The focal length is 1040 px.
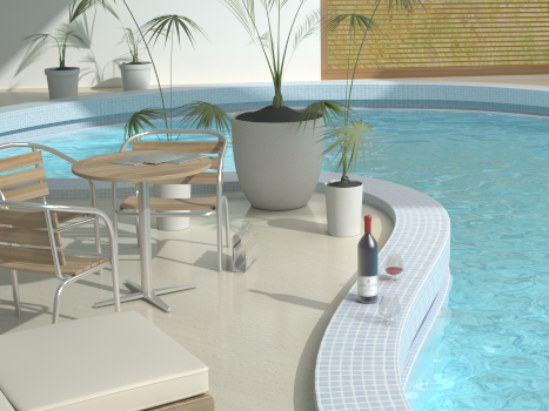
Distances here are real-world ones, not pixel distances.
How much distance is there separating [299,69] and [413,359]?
914 cm

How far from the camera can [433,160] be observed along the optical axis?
10192mm

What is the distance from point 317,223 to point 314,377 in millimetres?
2701

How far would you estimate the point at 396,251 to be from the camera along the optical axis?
19.8 feet

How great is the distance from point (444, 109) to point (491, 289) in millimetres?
7161

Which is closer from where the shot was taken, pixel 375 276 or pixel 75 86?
pixel 375 276

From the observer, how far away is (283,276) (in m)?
5.90

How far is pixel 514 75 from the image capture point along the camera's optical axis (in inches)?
568

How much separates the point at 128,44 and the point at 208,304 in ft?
28.9

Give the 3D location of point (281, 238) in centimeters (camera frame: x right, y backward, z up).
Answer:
(5, -665, -21)

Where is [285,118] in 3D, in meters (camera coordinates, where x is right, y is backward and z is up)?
(0.07, -7.16, 0.60)

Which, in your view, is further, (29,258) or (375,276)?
(375,276)

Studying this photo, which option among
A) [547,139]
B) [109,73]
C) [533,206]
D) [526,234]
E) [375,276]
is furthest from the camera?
[109,73]

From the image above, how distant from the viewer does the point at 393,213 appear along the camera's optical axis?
697cm

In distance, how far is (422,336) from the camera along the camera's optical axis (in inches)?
222

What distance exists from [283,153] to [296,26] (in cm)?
712

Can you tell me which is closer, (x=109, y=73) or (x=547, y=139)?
(x=547, y=139)

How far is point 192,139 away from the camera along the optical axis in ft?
37.9

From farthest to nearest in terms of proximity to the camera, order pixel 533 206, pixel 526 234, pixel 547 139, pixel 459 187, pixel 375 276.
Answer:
pixel 547 139, pixel 459 187, pixel 533 206, pixel 526 234, pixel 375 276

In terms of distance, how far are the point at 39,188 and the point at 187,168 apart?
1.17 meters

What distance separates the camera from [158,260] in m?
6.28

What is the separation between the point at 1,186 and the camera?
5883 millimetres

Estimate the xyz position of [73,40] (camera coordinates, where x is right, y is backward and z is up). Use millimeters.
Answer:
(-2578, -13651, 2135)
